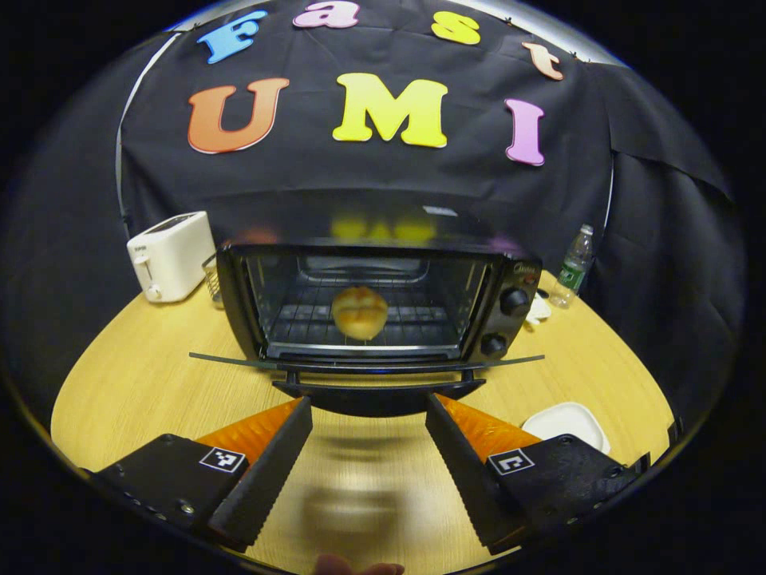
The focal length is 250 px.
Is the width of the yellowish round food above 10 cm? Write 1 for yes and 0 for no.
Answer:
0
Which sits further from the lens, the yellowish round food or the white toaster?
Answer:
the white toaster
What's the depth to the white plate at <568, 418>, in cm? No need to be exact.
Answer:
22 cm
